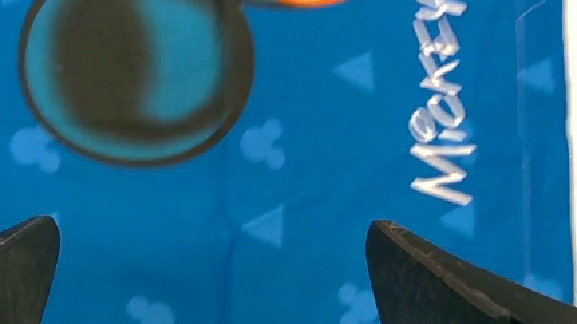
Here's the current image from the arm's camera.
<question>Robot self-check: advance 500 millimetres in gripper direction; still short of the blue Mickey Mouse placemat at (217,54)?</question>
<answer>No.</answer>
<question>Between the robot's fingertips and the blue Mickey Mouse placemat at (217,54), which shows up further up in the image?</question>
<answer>The blue Mickey Mouse placemat at (217,54).</answer>
